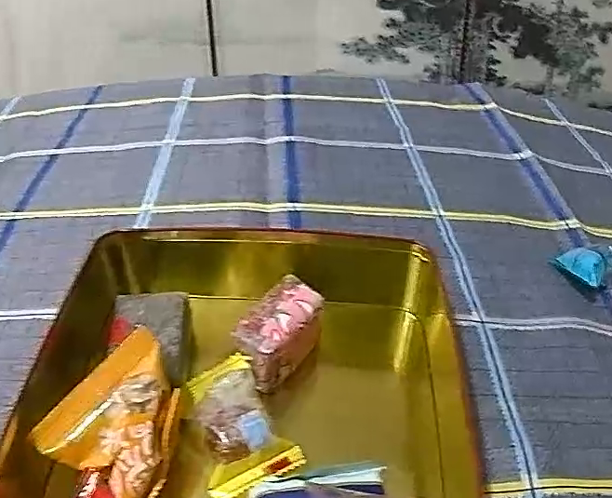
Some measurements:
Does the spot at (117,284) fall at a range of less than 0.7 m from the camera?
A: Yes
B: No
A
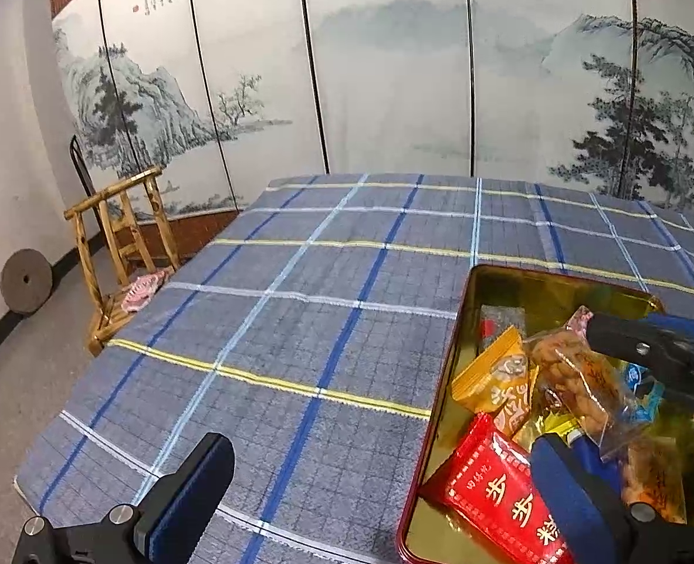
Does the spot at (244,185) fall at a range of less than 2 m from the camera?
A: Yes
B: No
A
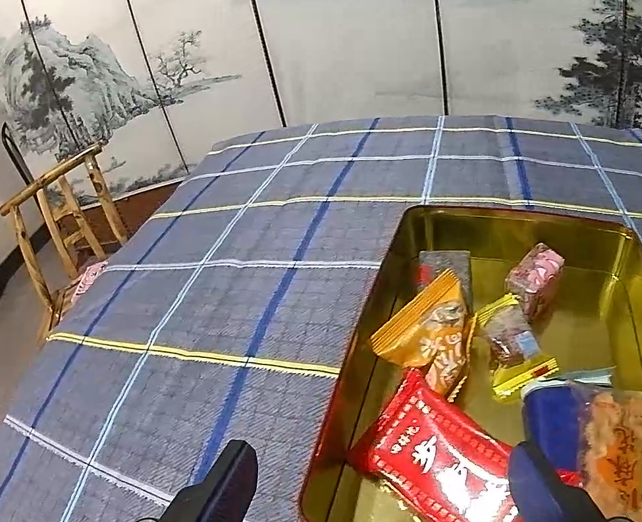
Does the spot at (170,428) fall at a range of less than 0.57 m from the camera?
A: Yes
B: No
A
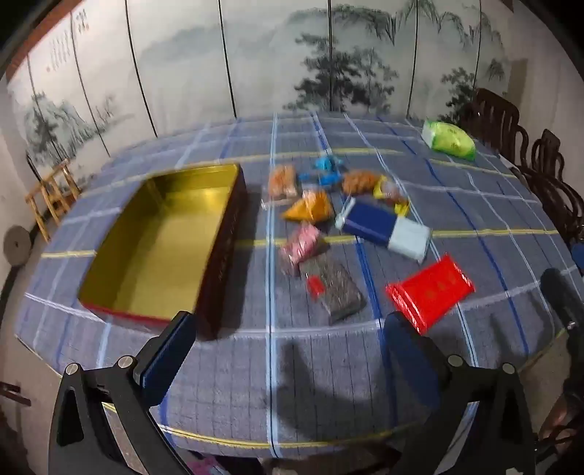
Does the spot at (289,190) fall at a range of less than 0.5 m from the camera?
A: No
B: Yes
B
